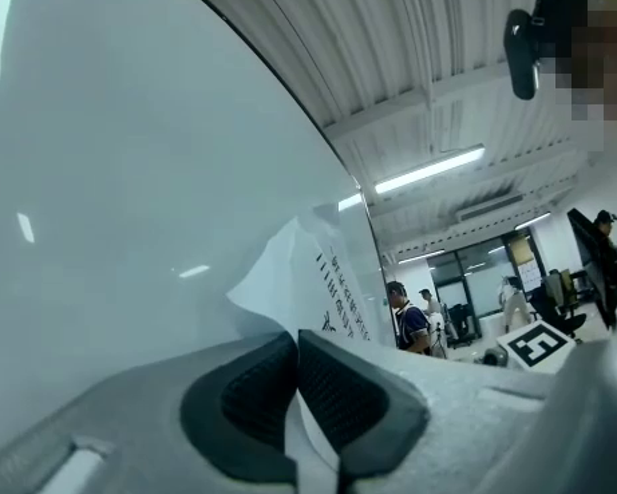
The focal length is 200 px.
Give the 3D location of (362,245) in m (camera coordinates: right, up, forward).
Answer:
(0.112, 0.002, 0.417)

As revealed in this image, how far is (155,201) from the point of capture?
3.19 inches

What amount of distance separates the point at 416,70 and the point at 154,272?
2.05m

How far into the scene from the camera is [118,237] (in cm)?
6.3

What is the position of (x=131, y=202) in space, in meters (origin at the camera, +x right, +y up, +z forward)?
(-0.078, 0.019, 0.070)

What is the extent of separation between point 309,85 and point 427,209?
3.10 metres

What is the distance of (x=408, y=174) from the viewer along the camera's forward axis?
71.43 inches

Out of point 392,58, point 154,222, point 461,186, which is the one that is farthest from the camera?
point 461,186

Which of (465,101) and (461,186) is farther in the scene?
(461,186)

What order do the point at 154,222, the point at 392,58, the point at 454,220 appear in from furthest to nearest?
the point at 454,220
the point at 392,58
the point at 154,222

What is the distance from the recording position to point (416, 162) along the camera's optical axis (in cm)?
226.1

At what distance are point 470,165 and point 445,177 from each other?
41.9 cm

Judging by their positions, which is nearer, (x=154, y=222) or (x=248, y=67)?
(x=154, y=222)

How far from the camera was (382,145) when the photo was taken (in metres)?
1.97

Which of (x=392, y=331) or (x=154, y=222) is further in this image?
(x=392, y=331)

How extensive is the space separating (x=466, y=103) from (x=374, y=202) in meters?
1.87

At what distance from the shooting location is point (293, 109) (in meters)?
0.30

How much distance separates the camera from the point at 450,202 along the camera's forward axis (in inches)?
129.18

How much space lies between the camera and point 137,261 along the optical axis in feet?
0.23

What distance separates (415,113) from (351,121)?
1.838 feet

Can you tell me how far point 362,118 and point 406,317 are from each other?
1.71 meters

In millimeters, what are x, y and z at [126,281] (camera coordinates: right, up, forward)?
(-73, -15, 64)

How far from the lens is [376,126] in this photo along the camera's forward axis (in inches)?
60.45
